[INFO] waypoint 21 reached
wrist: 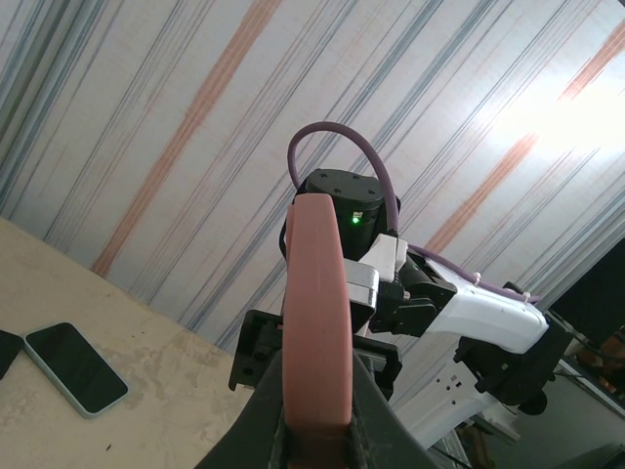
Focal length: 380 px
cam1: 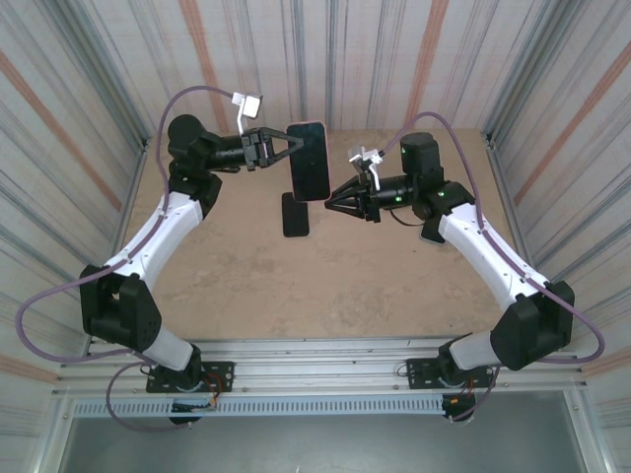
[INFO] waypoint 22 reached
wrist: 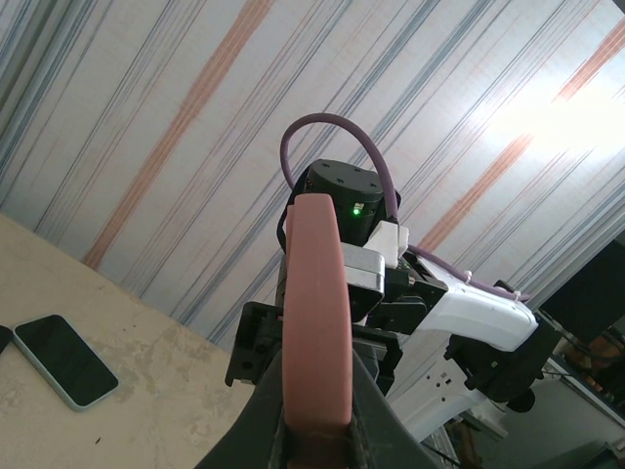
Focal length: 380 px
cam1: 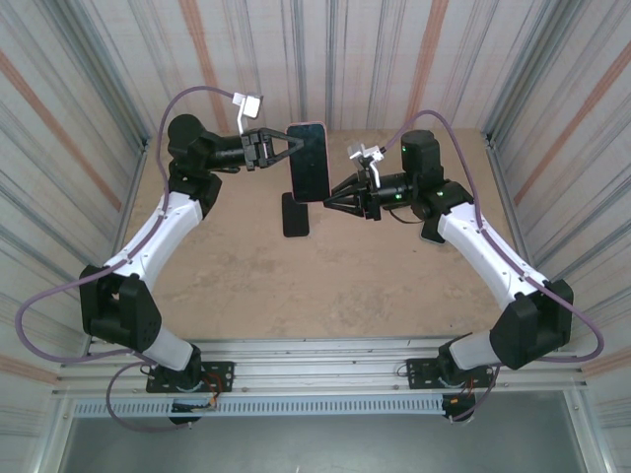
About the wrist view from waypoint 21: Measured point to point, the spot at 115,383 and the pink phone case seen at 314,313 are 0.583m apart.
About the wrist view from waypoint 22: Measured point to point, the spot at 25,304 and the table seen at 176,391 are 0.258m apart.
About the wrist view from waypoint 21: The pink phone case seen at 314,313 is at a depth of 0.069m.
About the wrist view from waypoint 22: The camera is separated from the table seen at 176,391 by 0.609m.
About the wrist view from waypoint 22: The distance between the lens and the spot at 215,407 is 0.636m.
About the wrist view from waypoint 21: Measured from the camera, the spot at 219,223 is 0.753m away.
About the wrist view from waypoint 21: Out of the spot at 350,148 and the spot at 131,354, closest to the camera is the spot at 131,354.
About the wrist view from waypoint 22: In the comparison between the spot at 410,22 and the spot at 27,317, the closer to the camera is the spot at 27,317.
